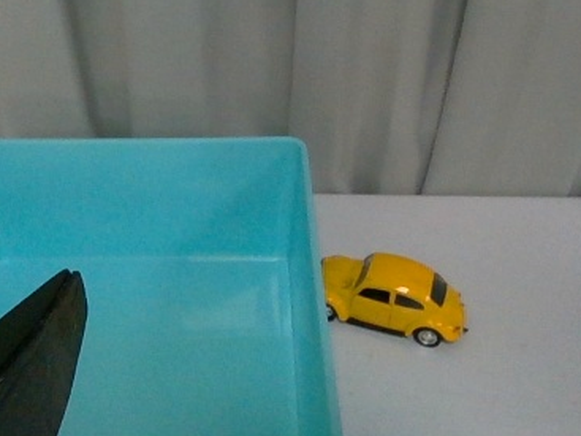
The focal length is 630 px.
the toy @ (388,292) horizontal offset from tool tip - 67 millimeters right
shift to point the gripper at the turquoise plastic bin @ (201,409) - 50 millimeters left; 251 millimeters down
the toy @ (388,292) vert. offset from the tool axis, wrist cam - 223 millimeters down
